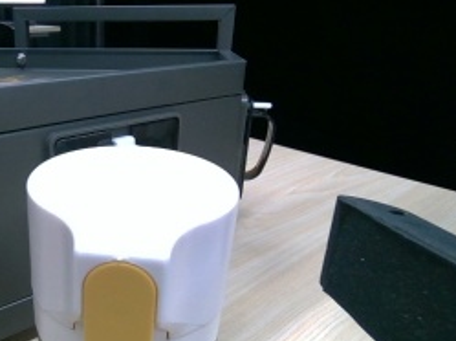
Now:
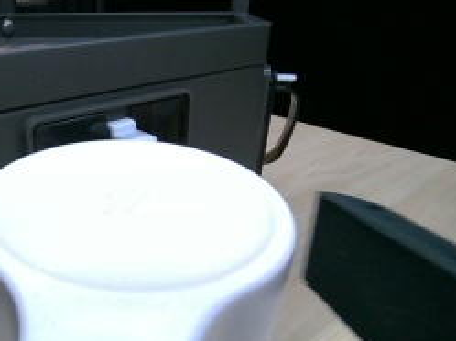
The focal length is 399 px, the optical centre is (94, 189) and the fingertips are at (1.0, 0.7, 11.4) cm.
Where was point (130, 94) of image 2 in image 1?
[130, 116]
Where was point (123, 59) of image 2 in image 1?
[125, 89]
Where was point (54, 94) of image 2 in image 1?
[70, 115]
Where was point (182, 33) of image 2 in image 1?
[173, 69]
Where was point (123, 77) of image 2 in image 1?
[125, 103]
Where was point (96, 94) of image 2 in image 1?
[102, 116]
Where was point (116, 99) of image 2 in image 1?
[119, 120]
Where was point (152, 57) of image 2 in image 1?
[149, 87]
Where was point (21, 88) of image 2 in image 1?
[46, 109]
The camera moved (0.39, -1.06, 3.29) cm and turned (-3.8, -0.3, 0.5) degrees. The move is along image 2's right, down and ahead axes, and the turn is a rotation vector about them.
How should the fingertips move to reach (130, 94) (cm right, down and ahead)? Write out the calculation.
Match in image 1: (130, 116)
Lens distortion: small
With the camera's turn undone = (130, 116) rotated by (3.8, 0.3, -0.5) degrees = (132, 88)
Disparity in y = 88 - 94 = -6 px, too small to triangulate
Depth ≈ 14.3 cm
Right of the camera = (x - centre x) × depth / focal length = (130 - 94) × 14.3 / 399 = 1.3 cm
Down from the camera = (y - centre y) × depth / focal length = (94 - 189) × 14.3 / 399 = -3.4 cm
Offset = (right, down, depth) - fingertips = (1.3, -3.4, 14.3) - (1.0, 0.7, 11.4) = (0.3, -4.1, 2.9) cm
Would the fingertips close on that exact spot? no
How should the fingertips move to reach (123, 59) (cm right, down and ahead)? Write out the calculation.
Match in image 1: (125, 89)
Lens distortion: small
With the camera's turn undone = (125, 89) rotated by (3.8, 0.3, -0.5) degrees = (127, 60)
Disparity in x = 127 - 123 = 4 px, too small to triangulate
Depth ≈ 13.8 cm
Right of the camera = (x - centre x) × depth / focal length = (123 - 94) × 13.8 / 399 = 1.0 cm
Down from the camera = (y - centre y) × depth / focal length = (59 - 189) × 13.8 / 399 = -4.5 cm
Offset = (right, down, depth) - fingertips = (1.0, -4.5, 13.8) - (1.0, 0.7, 11.4) = (0.0, -5.2, 2.4) cm
Would the fingertips close on that exact spot? no
